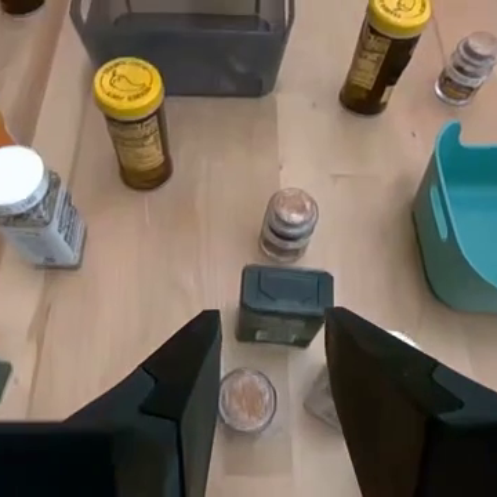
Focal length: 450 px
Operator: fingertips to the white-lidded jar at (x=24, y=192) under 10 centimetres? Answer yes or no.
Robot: no
